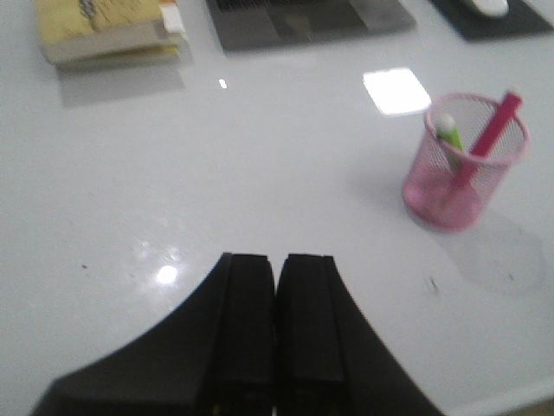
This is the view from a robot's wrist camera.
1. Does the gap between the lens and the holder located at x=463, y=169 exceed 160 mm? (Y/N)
Y
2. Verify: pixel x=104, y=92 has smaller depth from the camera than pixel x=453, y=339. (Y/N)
N
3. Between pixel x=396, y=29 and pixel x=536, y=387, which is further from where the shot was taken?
pixel x=396, y=29
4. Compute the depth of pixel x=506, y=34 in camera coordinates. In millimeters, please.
651
